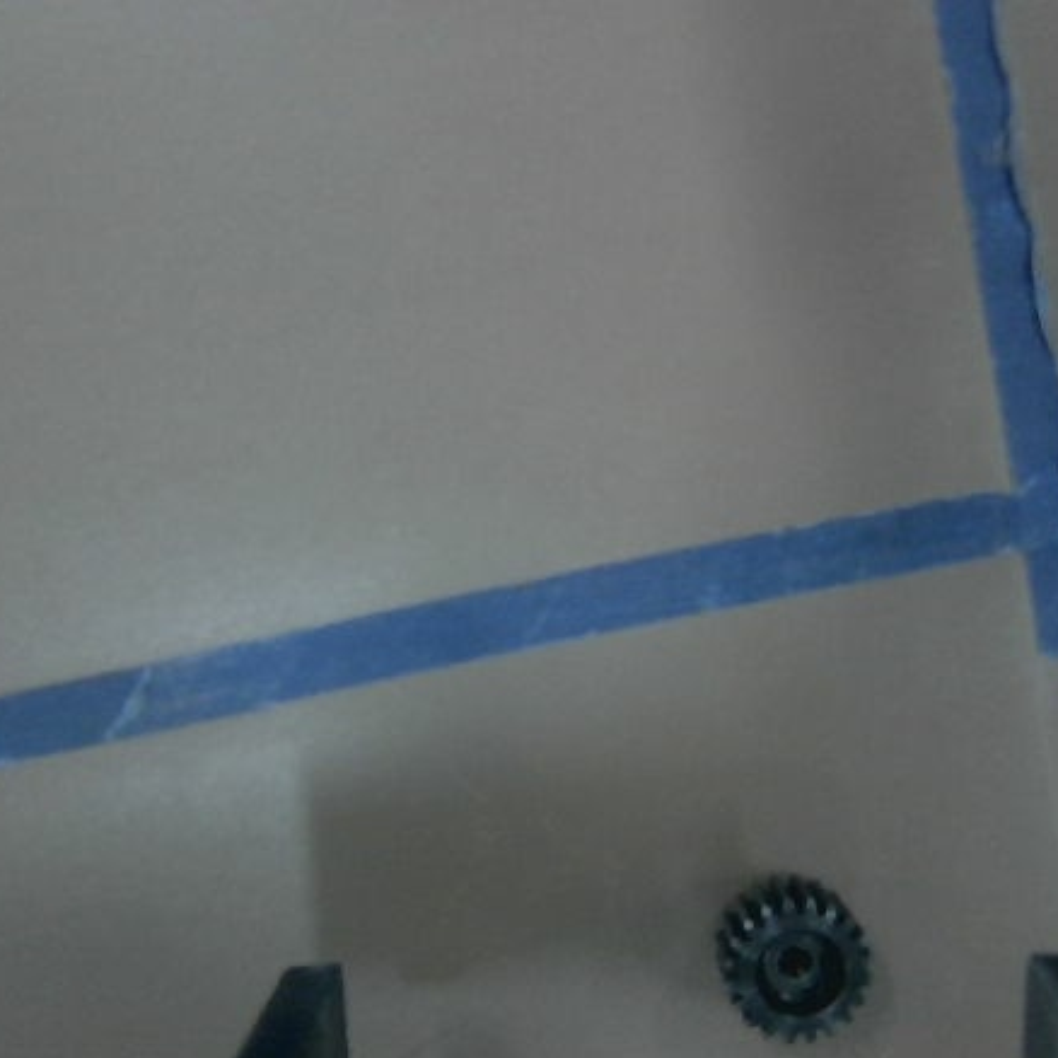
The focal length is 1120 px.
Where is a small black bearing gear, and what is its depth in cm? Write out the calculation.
Position in the image: (791, 943)
Edges: (748, 891), (837, 1026)
Apparent span = √((837 − 748)² + (1026 − 891)²) = 162 px
Physical span ≈ 2.3 cm
Distance = focal length × physical span / apparent span = 1120 × 2.3 / 162 = 15.9 cm
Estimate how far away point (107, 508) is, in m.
0.16
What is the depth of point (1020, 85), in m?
0.16
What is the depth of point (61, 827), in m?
0.17
